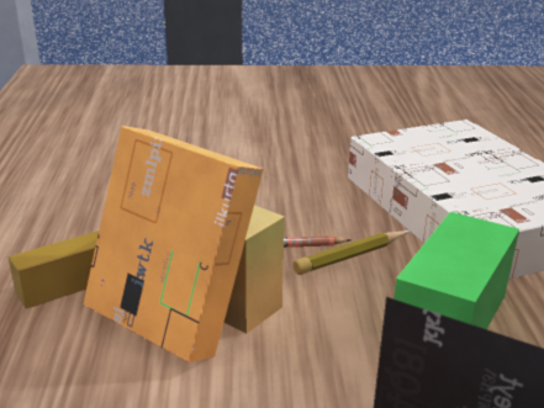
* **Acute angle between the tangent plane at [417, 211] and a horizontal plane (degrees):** 90
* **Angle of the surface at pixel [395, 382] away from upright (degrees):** 0
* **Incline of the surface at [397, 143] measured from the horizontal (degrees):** 0
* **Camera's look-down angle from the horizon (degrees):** 27
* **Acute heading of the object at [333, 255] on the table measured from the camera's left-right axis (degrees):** 32
